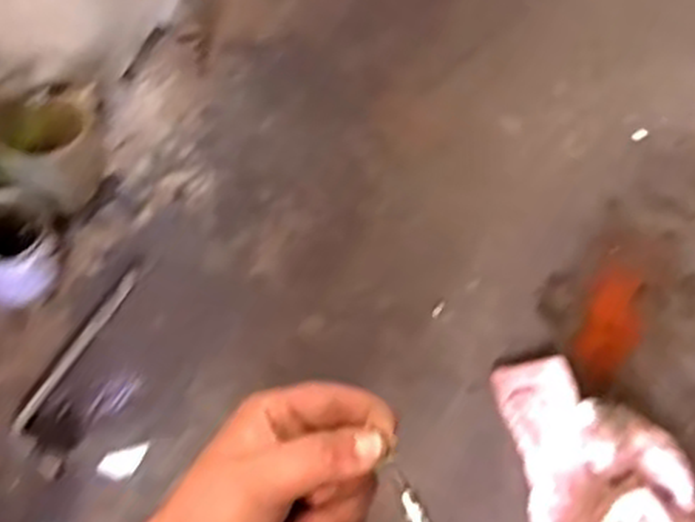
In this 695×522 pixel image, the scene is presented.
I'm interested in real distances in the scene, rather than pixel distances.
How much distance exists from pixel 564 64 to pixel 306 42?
63.7cm

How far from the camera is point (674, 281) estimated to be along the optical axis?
6.066 feet

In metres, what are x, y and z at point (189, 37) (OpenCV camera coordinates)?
(-0.353, -0.504, 2.038)

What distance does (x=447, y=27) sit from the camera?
2221 mm

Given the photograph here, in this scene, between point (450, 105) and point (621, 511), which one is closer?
point (621, 511)

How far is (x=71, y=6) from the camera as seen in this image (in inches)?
70.72

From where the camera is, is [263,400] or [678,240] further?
[678,240]

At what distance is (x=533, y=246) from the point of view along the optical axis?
186.6 centimetres

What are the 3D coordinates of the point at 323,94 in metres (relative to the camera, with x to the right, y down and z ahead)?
(-0.054, -0.385, 2.067)

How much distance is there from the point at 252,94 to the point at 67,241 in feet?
1.739

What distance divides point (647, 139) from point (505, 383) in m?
0.735

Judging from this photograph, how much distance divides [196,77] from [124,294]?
1.811 ft

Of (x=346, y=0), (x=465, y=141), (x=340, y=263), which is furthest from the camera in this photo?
(x=346, y=0)

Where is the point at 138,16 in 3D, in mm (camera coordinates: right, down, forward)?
(-458, -542, 2008)

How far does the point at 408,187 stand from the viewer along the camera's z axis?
1941 mm

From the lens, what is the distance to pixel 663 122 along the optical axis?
6.761ft

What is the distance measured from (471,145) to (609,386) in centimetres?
63.0

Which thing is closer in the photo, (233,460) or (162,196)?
(233,460)

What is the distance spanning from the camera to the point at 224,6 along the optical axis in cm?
214.9

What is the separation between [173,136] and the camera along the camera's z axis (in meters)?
1.970

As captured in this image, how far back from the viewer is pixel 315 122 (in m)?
2.048

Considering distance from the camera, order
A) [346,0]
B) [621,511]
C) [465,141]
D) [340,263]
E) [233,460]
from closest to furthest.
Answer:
[233,460]
[621,511]
[340,263]
[465,141]
[346,0]

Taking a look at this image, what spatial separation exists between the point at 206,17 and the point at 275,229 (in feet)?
1.910
